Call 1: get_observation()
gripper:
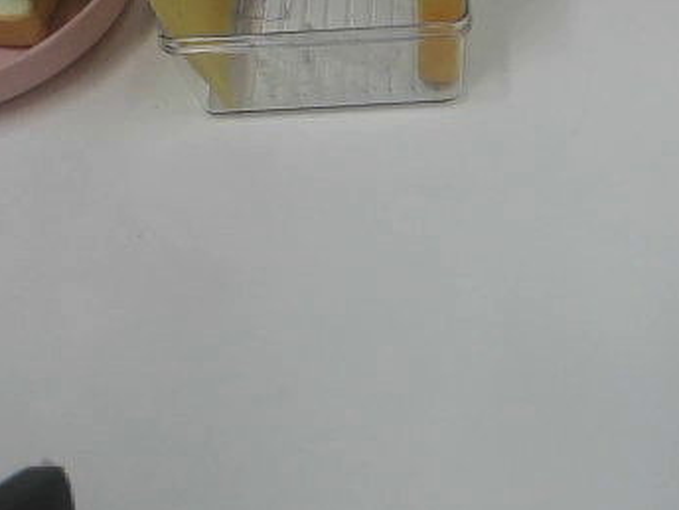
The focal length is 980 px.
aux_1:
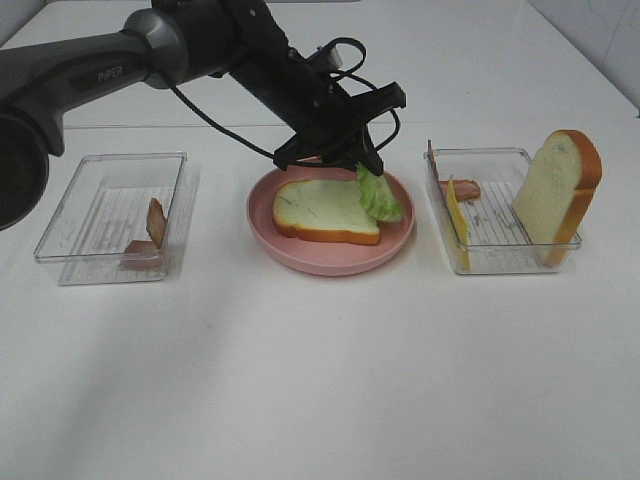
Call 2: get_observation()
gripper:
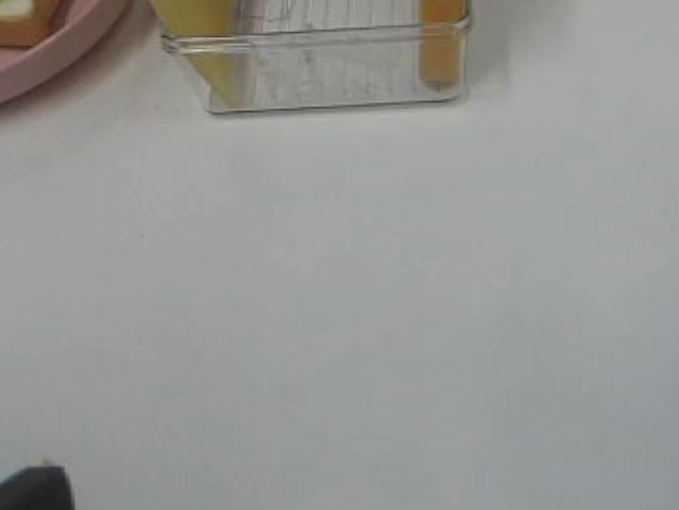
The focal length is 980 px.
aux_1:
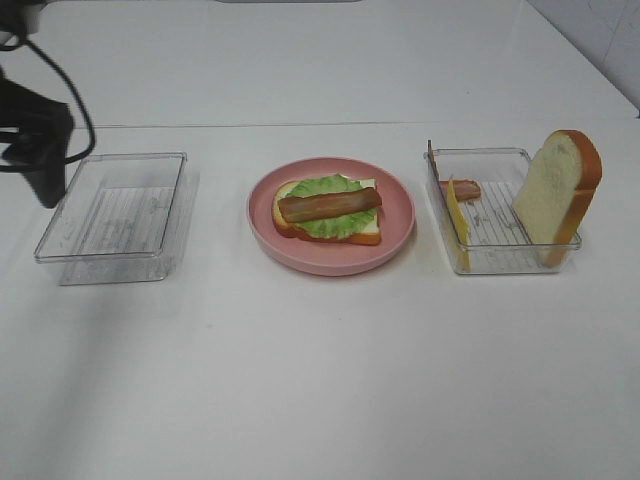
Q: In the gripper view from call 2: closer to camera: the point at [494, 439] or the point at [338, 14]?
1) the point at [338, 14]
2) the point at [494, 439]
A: 2)
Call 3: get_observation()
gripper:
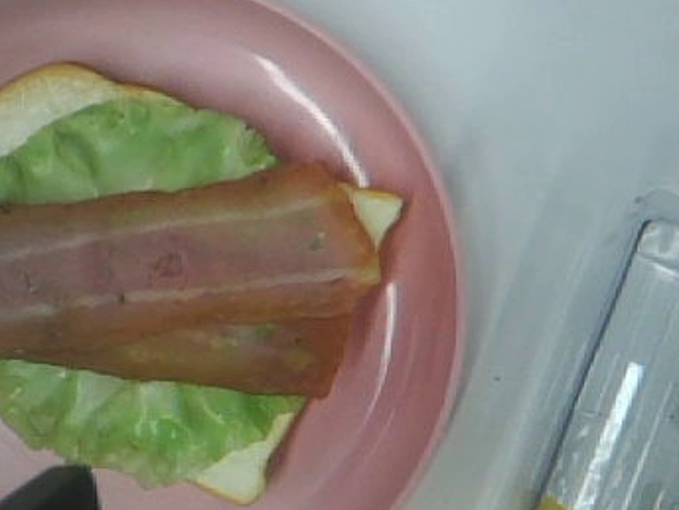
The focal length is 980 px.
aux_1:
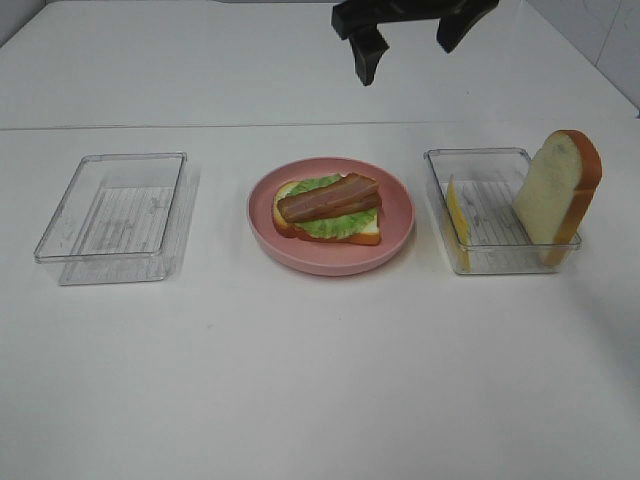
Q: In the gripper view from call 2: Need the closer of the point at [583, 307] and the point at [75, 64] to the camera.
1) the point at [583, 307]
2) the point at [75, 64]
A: 1)
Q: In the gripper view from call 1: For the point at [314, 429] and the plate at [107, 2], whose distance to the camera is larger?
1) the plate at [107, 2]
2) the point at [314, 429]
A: 1)
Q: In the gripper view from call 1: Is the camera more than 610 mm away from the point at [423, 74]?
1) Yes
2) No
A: 2)
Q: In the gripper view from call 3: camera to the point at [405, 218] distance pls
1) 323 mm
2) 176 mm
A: 1)
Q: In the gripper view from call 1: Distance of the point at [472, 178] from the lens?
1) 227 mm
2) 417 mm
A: 2)
